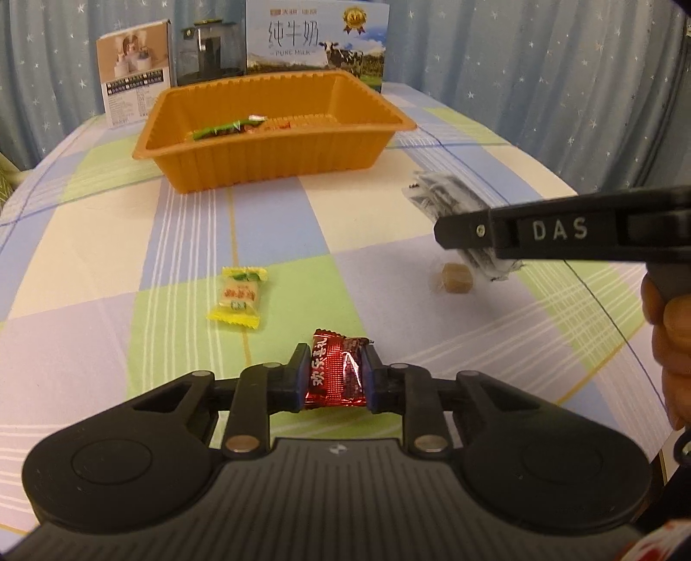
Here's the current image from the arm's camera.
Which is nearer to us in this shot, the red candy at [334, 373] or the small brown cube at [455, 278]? The red candy, it seems.
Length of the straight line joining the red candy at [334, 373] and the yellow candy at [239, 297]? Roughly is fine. Approximately 83 millimetres.
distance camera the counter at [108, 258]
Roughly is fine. The camera is 223 millimetres from the counter at [108, 258].
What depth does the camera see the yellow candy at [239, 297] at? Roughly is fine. Estimated at 194 millimetres.
